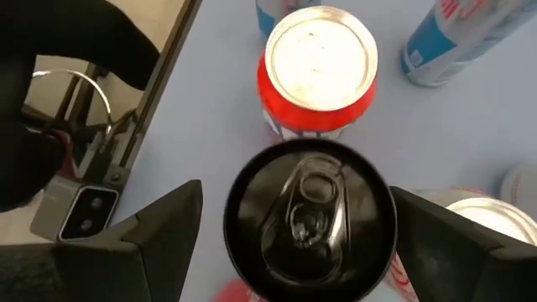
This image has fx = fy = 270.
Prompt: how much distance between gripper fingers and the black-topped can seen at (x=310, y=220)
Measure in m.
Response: 0.023 m.

